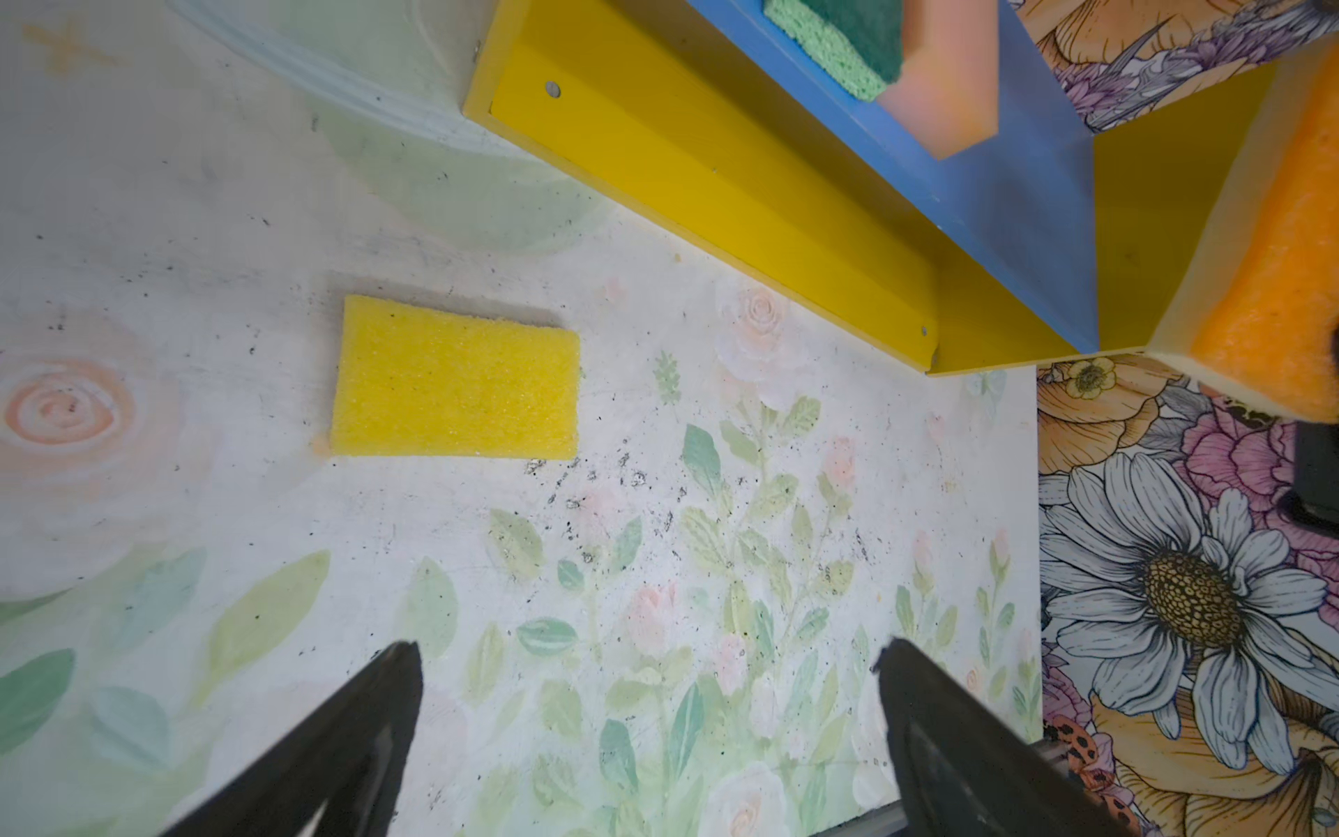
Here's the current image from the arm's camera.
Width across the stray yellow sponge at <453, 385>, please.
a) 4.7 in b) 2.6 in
b)
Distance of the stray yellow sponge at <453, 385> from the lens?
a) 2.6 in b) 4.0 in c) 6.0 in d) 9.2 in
d)
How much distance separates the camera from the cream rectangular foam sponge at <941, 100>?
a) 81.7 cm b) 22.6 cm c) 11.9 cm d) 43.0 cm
b)
